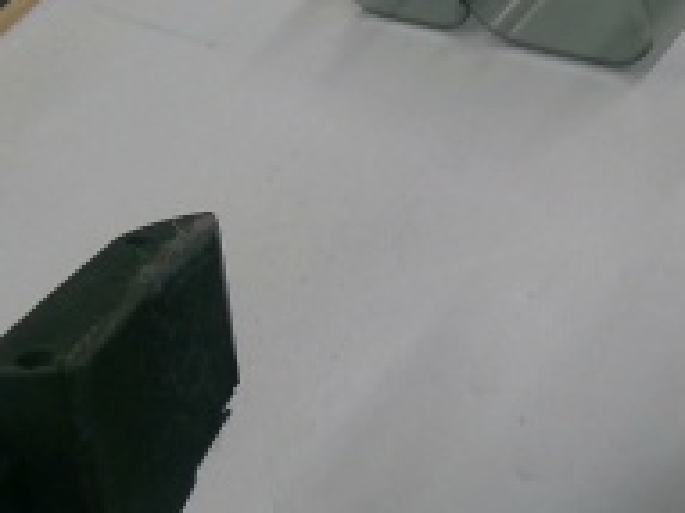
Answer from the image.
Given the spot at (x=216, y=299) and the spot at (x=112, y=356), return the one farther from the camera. The spot at (x=216, y=299).
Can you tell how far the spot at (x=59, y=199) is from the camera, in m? 0.28m.
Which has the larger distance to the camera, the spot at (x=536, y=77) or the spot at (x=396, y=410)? The spot at (x=536, y=77).
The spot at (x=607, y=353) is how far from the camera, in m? 0.14m.
